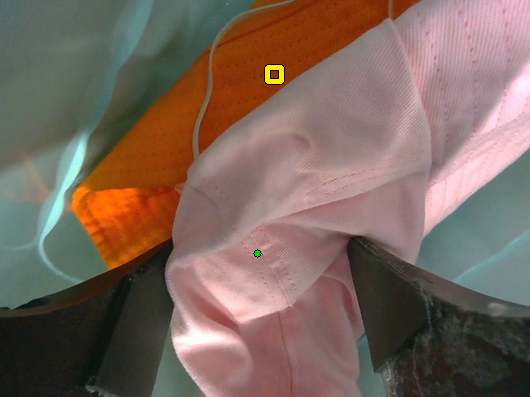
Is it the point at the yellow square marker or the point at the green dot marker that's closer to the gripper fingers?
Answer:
The point at the green dot marker.
